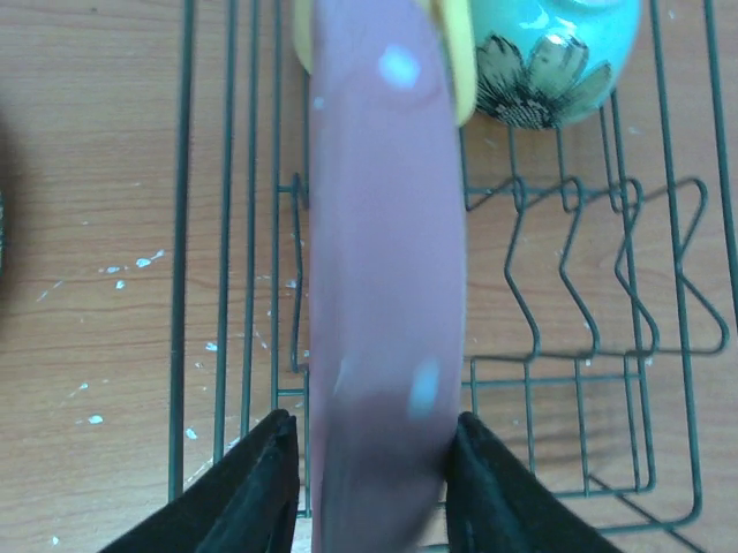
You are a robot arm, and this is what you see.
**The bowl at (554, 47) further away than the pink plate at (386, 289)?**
Yes

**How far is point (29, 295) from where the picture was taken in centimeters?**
23.3 cm

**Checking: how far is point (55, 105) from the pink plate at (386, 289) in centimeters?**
26.0 cm

